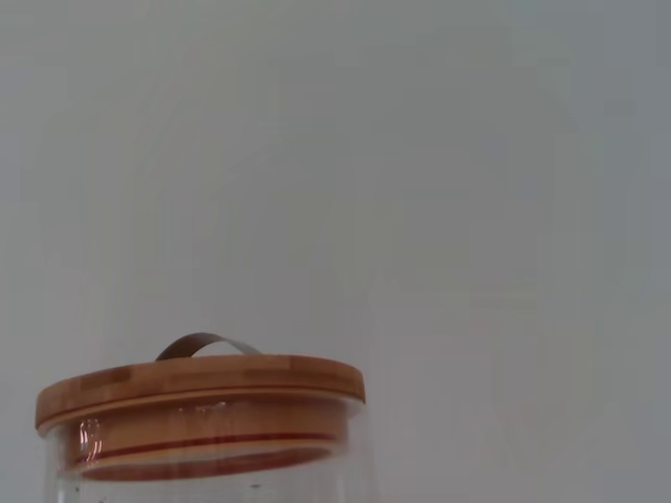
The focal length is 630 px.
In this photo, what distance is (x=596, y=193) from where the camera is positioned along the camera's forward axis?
39.3cm

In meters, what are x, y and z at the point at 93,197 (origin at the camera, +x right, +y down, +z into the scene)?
(-0.199, -0.045, 0.511)

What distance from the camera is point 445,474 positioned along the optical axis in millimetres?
387

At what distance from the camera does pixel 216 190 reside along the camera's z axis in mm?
480

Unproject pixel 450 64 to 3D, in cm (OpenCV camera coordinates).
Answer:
(7.4, -13.2, 44.2)

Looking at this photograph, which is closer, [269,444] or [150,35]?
[269,444]

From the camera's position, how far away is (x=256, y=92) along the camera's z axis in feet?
1.595

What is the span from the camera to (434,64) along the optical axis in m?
0.446

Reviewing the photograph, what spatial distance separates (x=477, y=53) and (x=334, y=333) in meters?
0.215

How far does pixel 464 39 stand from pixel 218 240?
22.7 centimetres

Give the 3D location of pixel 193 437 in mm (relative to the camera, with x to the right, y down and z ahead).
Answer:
(-57, 70, 244)

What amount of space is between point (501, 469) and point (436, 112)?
0.771 feet

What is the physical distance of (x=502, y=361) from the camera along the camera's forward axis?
0.392 m

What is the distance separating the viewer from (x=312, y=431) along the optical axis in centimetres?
26.8

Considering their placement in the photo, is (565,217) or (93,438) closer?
(93,438)

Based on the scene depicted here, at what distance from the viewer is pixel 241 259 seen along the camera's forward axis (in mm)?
463

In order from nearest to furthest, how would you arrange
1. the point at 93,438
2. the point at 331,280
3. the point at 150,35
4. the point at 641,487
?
1. the point at 93,438
2. the point at 641,487
3. the point at 331,280
4. the point at 150,35

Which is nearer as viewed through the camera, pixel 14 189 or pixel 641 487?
pixel 641 487

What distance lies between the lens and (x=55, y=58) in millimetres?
545

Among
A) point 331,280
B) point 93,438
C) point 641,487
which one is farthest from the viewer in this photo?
point 331,280

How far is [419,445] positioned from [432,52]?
0.267m

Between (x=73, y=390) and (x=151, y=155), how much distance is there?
286 mm

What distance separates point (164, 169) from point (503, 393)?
30.1 cm
